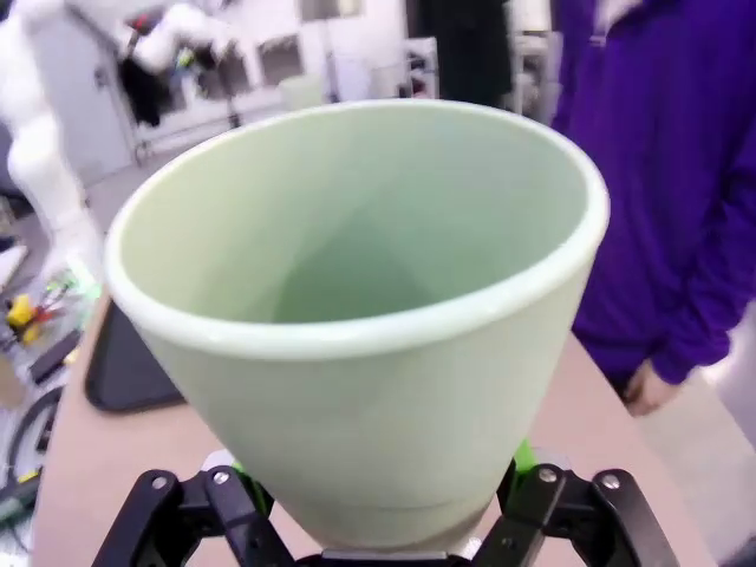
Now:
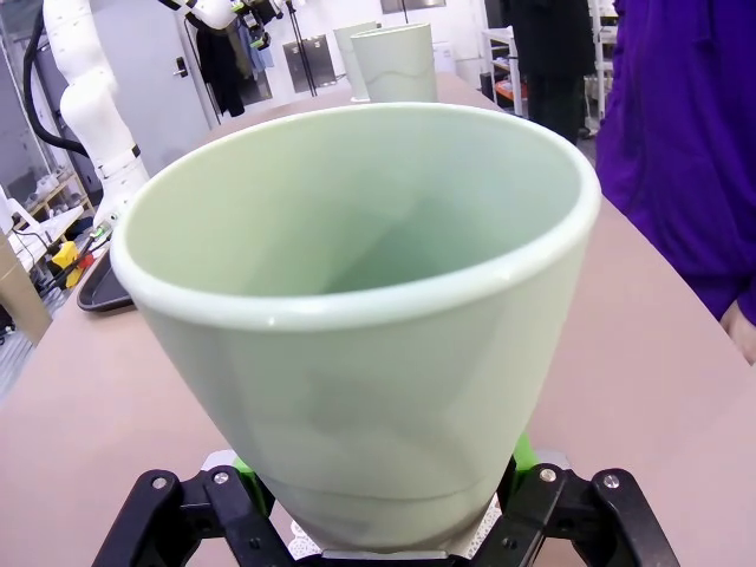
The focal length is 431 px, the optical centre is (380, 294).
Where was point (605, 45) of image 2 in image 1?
[524, 57]
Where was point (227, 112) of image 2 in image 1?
[144, 122]
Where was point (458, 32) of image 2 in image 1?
[376, 41]
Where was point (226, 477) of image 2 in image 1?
on the gripper
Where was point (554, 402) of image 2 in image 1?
hidden
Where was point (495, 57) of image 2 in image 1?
[412, 68]
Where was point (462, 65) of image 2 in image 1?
[378, 74]
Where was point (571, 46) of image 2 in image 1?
[492, 66]
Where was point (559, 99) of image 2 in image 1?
hidden
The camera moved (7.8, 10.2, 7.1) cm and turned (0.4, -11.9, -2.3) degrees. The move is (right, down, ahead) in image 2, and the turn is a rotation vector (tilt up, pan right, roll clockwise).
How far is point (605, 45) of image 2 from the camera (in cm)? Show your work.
In image 1: (524, 57)
Lens distortion: too large to triangulate
Estimated depth: about 263.4 cm
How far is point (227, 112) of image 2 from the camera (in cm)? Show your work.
In image 1: (144, 122)
Lens distortion: too large to triangulate
Estimated depth: about 368.3 cm
